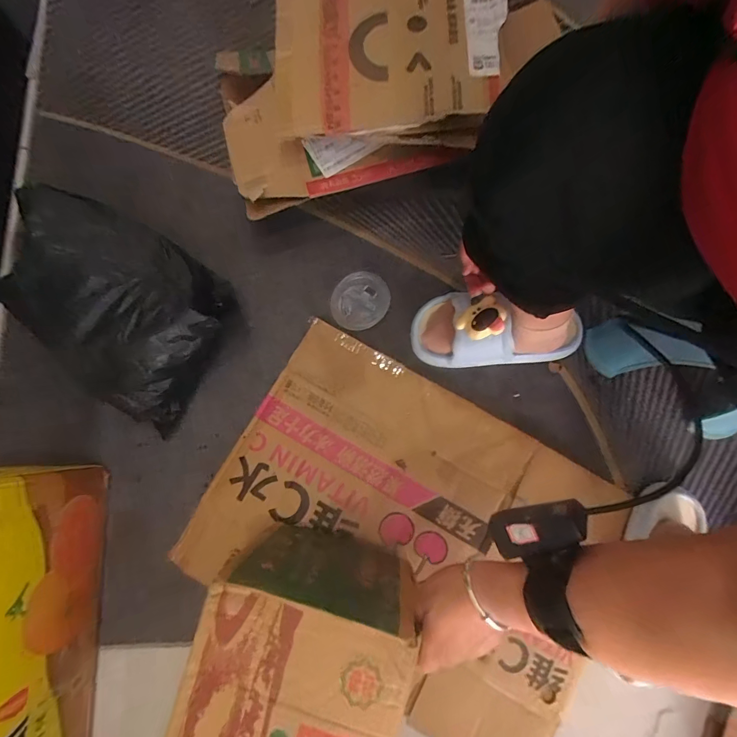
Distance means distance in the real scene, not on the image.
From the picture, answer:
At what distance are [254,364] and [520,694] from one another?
578 mm

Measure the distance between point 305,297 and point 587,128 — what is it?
0.43 meters

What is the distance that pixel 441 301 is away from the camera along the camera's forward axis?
0.59m

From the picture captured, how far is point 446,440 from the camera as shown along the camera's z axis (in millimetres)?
565

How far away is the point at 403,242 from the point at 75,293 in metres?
0.47

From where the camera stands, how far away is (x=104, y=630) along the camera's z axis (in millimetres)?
521

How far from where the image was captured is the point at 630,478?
0.56 meters

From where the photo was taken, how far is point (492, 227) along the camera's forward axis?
1.078 ft

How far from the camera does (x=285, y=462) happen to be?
55.0 cm

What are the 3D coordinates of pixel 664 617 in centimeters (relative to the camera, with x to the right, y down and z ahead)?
(16.1, 13.6, 20.8)

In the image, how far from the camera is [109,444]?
1.817 feet

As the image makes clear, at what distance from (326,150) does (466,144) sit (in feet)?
0.64

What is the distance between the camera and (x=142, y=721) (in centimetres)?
48.8

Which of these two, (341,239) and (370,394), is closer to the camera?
(370,394)

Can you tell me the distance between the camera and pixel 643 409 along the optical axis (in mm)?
584

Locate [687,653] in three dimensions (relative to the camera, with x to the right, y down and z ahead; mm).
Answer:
(165, 148, 197)

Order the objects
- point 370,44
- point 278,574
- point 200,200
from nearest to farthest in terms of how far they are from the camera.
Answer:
point 278,574 < point 370,44 < point 200,200

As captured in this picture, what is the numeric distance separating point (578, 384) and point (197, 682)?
59.6 centimetres

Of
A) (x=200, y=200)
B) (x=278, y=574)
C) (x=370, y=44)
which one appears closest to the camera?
(x=278, y=574)

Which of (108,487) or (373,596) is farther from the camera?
(108,487)

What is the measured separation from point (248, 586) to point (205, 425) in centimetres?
28.3

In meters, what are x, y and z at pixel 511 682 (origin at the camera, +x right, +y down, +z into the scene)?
(0.189, 0.416, 0.505)

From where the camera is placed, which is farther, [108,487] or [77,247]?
[108,487]
